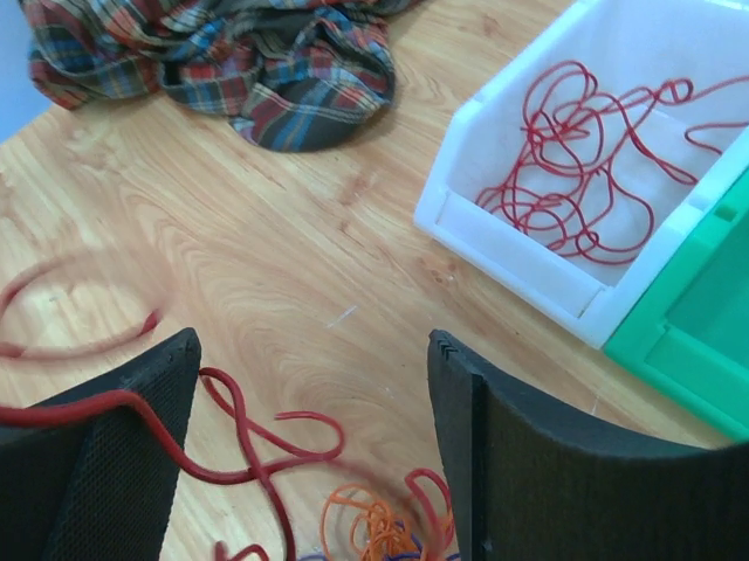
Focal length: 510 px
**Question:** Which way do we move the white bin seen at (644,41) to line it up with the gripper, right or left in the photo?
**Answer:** left

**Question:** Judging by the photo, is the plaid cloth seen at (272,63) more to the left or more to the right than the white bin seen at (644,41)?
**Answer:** left

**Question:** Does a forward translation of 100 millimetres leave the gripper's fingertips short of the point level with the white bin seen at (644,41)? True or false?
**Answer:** True

